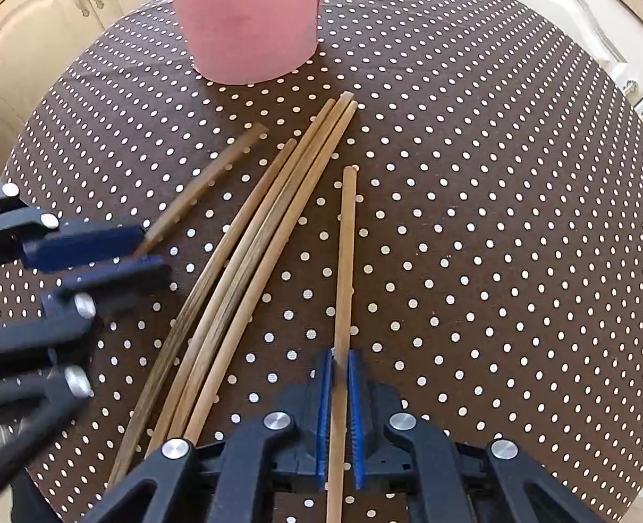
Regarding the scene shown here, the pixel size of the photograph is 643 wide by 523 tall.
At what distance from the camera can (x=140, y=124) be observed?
14.7 cm

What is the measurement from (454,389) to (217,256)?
0.11 meters

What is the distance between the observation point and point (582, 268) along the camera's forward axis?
124 mm

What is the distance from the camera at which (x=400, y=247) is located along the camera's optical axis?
12.7 centimetres

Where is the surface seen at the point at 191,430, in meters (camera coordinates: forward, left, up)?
(0.108, 0.052, -0.065)

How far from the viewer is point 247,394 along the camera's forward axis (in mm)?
113

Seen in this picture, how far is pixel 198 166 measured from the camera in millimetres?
139

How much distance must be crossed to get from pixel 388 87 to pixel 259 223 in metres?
0.10

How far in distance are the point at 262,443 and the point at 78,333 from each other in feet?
0.21

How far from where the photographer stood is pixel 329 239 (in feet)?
0.42

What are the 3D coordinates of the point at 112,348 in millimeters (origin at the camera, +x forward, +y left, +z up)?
(118, 91, -36)

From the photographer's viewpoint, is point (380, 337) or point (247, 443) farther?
point (380, 337)

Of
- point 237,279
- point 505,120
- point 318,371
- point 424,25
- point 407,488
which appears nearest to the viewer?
point 407,488

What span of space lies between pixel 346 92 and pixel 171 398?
0.16 m

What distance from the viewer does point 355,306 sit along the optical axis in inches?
4.78

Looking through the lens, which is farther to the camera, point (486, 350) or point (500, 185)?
point (500, 185)

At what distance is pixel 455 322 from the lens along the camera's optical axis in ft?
0.39

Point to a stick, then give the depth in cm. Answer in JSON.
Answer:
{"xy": [346, 246], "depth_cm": 12.5}
